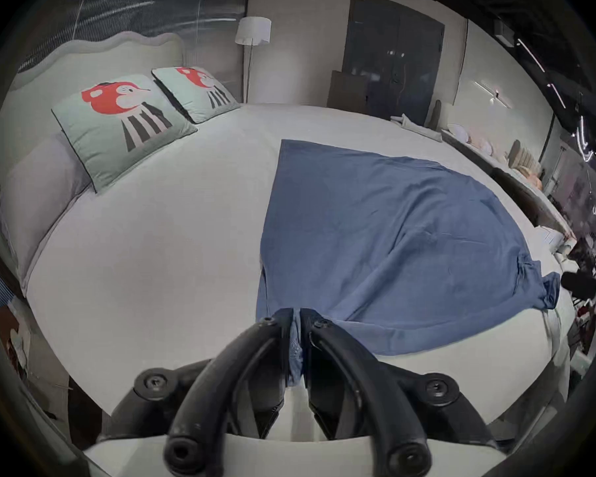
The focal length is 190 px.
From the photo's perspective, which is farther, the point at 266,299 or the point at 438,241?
the point at 438,241

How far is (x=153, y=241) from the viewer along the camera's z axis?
202mm

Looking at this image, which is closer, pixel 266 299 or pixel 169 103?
pixel 266 299

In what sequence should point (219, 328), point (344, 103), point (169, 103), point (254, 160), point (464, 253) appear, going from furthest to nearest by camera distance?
point (344, 103) > point (169, 103) > point (254, 160) > point (464, 253) > point (219, 328)

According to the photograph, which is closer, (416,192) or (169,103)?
(416,192)

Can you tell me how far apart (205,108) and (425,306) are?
38.89 inches

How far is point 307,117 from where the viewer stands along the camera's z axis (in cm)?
71.0

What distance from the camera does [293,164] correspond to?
0.346 m

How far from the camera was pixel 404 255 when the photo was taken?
0.655 feet

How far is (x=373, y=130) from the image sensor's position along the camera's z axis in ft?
2.199

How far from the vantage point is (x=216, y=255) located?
0.648 ft

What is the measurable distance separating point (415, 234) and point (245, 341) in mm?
236

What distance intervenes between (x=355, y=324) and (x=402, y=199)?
9.32 inches

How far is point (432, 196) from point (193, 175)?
0.471m

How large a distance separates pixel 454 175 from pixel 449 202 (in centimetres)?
20.3

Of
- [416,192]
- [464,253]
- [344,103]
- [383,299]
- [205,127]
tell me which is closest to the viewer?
[383,299]

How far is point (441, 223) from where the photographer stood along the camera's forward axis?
250 mm

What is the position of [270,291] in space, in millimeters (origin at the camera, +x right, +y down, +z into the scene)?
(-26, 51, 175)

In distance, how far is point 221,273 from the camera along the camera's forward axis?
184mm

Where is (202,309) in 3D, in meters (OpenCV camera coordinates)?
(-0.090, 0.068, 0.156)

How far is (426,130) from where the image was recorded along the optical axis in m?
0.850

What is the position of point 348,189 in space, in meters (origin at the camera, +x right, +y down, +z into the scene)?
(0.083, -0.080, 0.296)

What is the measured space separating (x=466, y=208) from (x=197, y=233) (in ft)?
1.630
